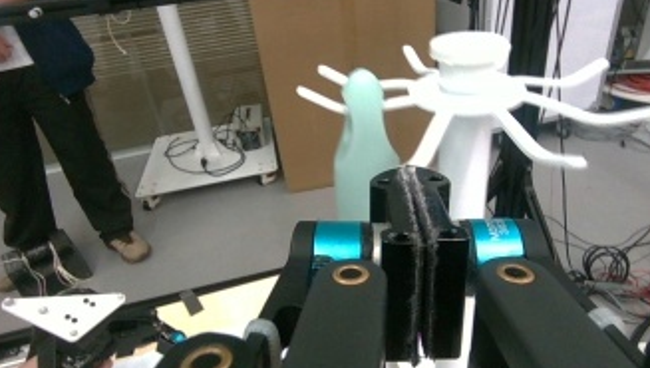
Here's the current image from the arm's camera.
what depth is the surface at column 84, row 76 at
(Unit: m) Leave out the unit.
Answer: 1.45
quick q: the surface at column 309, row 156 farther from cam than the surface at column 207, row 96? Write 1 for yes and 0 for no.
Answer: 0
Using depth, how far is the surface at column 603, row 166 from the surface at column 309, row 156 (m)? Leave out the unit.
Answer: 1.36
For my depth test, please say which of the surface at column 497, row 50 and the surface at column 392, row 124 is the farther object.
Answer: surface at column 392, row 124
Please verify whether the lens is less than 0.8 m from the surface at column 563, row 261. Write 1 for yes and 0 for no.
Answer: 0
What distance separates the surface at column 603, row 166 from the camera (m)? Leave out the unit.
Answer: 1.90
